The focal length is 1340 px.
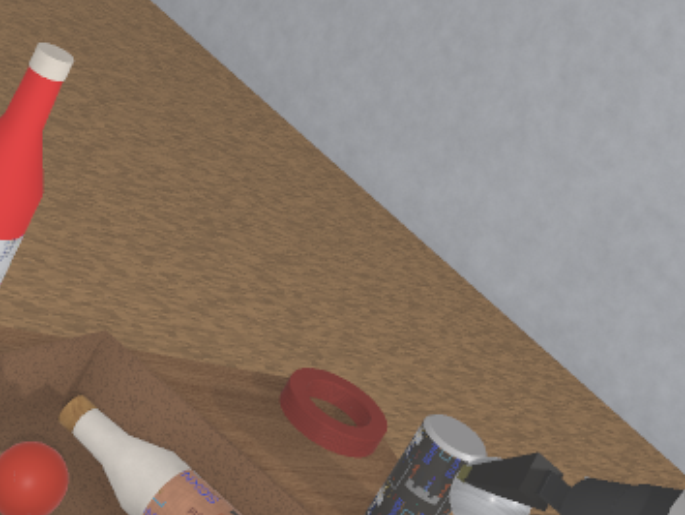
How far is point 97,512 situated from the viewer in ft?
3.53

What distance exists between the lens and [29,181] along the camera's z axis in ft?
3.44

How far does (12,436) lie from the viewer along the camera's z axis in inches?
43.49

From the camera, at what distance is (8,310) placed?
259.3 centimetres

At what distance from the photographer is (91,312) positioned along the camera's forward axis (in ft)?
9.01

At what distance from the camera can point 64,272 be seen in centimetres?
283.7

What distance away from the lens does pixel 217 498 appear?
106.5cm

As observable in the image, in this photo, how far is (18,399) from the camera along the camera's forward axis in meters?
1.12
